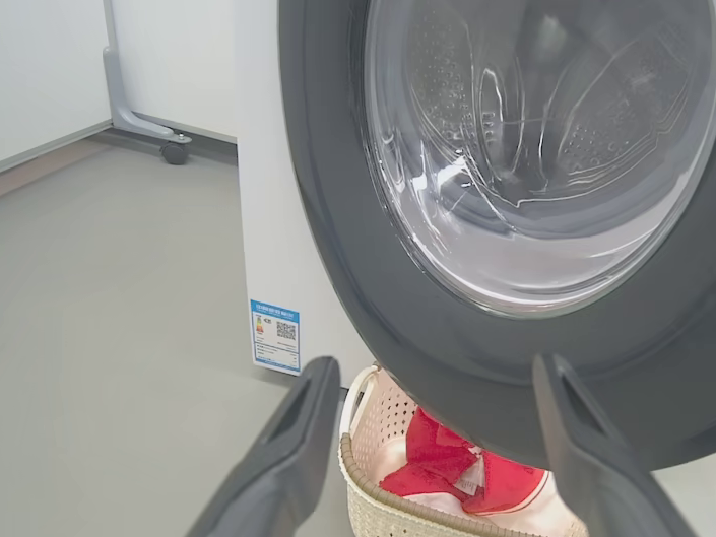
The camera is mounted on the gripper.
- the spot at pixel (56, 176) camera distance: 1180 mm.
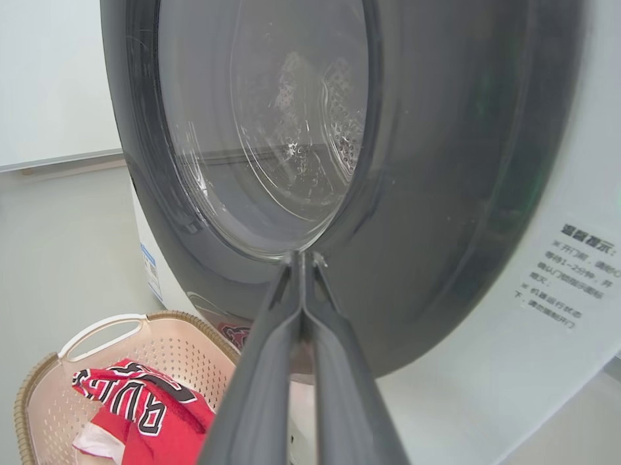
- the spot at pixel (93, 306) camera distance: 573 mm.
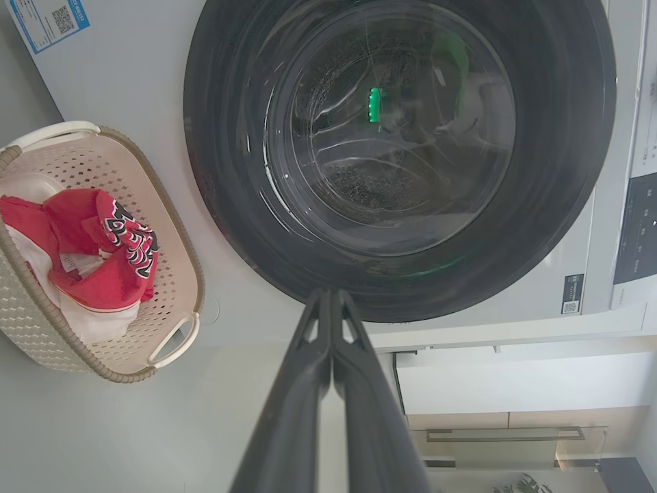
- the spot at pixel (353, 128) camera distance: 434 mm.
